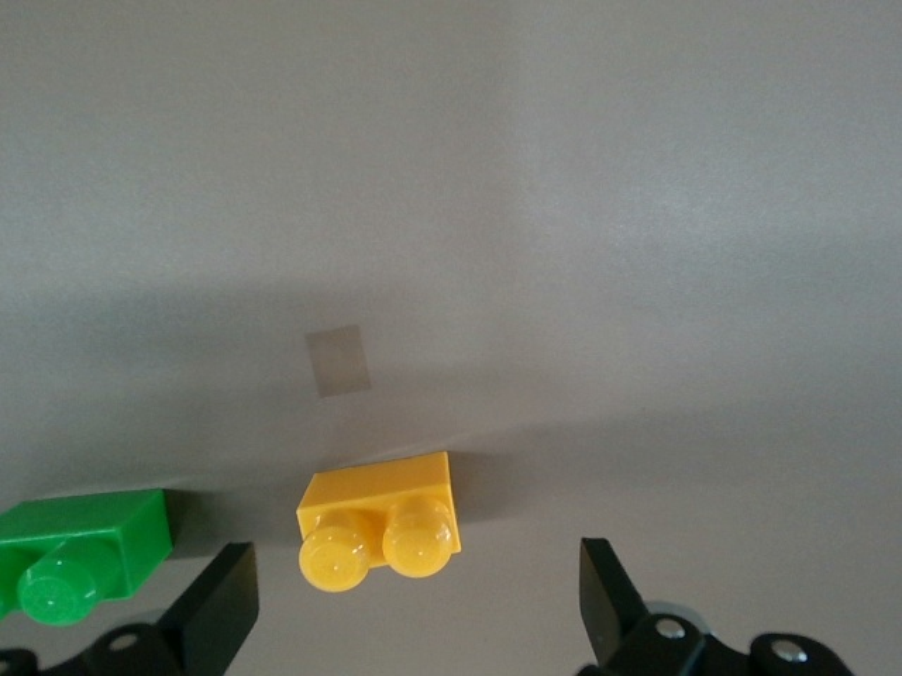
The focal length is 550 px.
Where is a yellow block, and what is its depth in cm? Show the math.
Position in the image: (368, 517)
Edge pixels: (302, 537), (453, 510)
Size in pixels = sqrt((453 - 302)^2 + (537 - 510)^2) = 153 px
Physical size: about 6.0 cm
Distance = focal length * physical size / size in pixels = 550 * 6.0 / 153 = 21.6 cm
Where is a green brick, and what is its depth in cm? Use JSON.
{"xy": [76, 552], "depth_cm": 21.0}
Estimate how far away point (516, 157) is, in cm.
23.9
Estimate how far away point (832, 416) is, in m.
0.266
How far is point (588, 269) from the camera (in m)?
0.248
